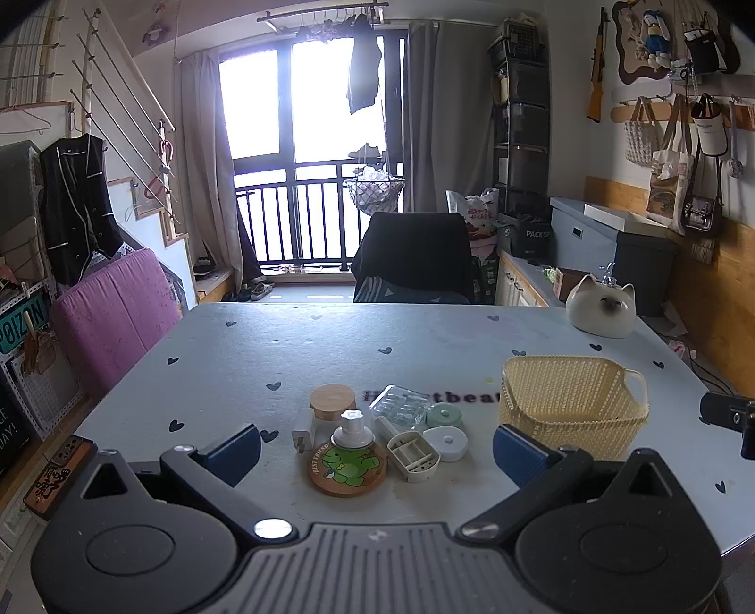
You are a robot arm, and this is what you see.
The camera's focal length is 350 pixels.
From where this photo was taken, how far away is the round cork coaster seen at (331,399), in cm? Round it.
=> 50 centimetres
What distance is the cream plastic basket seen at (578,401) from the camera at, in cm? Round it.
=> 46 centimetres
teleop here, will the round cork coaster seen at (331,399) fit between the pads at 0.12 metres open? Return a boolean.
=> True
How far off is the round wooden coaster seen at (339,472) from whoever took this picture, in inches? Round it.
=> 15 inches
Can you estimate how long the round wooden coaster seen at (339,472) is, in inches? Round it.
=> 4 inches
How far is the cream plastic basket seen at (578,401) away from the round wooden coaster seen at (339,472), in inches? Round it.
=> 14 inches
